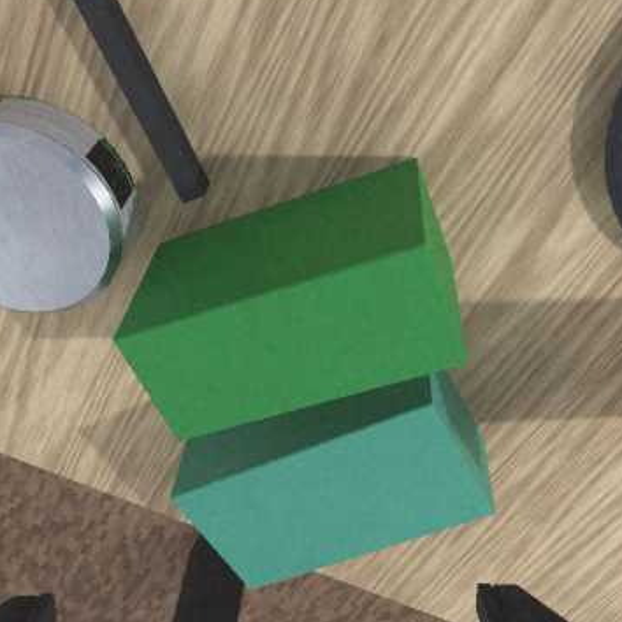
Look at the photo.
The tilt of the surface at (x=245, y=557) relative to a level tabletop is 0 degrees.
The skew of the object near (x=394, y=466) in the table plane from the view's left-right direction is 29 degrees.
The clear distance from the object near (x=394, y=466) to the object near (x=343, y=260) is 3.2 cm.
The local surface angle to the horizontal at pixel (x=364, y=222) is 90 degrees.
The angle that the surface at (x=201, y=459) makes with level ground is 90 degrees.
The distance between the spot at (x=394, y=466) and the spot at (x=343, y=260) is 11.8 cm.
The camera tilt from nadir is 33 degrees.
